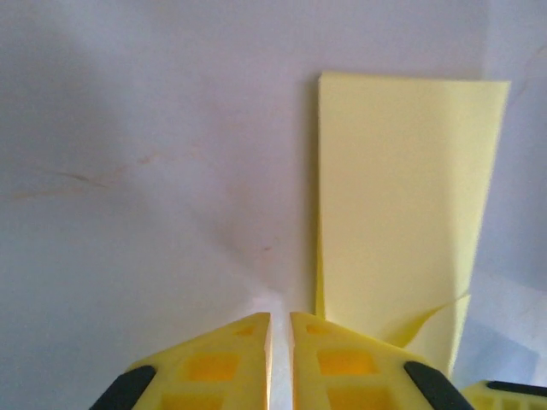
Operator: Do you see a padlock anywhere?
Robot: no
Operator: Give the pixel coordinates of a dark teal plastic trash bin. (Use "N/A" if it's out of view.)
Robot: N/A
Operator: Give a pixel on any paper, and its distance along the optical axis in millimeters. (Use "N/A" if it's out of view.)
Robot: 402,196, 125mm
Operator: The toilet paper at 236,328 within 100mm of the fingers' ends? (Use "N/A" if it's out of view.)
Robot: N/A
